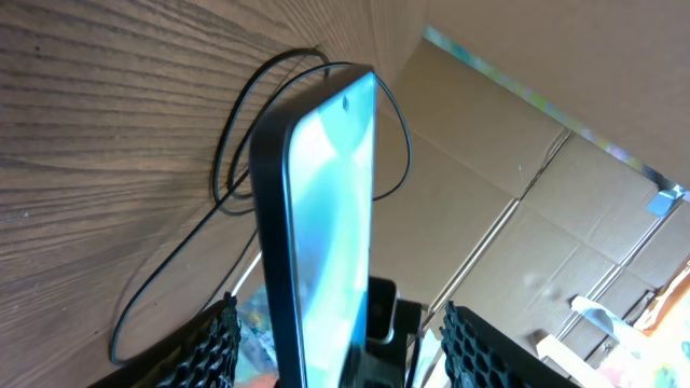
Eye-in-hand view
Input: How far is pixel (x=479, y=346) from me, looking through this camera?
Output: 7.5 cm.
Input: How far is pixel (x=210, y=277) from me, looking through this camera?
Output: 47.5 cm.
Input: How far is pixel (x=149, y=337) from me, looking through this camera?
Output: 40.0 cm.
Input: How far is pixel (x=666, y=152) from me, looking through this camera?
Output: 69.2 cm.
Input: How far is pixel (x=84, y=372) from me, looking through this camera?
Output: 30.4 cm.
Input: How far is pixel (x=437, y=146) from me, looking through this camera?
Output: 90.7 cm.
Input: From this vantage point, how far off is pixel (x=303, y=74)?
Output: 31.7 cm.
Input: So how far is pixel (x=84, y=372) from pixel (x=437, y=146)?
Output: 81.2 cm.
